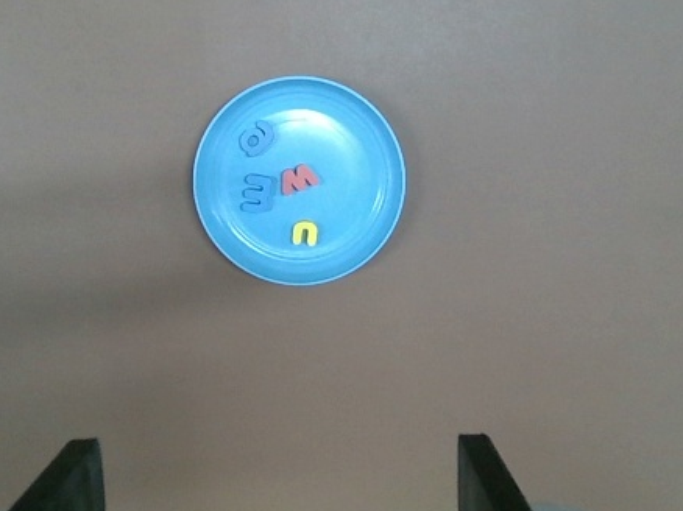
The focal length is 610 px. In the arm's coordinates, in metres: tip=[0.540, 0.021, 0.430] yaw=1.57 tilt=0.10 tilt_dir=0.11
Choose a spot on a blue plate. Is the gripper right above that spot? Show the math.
Blue plate: pixel (298, 167)
Where the gripper would land: (300, 191)
Offset right in the picture ≈ -0.001 m
Offset up in the picture ≈ 0.022 m
Picture right, in the arm's axes = (cos(yaw), sin(yaw)) = (cos(1.57), sin(1.57)) = (0.001, 1.000)
Picture up, in the arm's axes = (-sin(yaw), cos(yaw)) = (-1.000, 0.001)
Move = offset right × picture right + offset up × picture up = -0.001 × (0.001, 1.000) + 0.022 × (-1.000, 0.001) = (-0.022, -0.001) m
Target = tip + move = (0.540, 0.021) + (-0.022, -0.001) = (0.518, 0.020) m
Distance to move = √((-0.022)² + (-0.001)²) = 0.022 m
Lined up (within 0.02 m)? 0.022 ≥ 0.02, so no
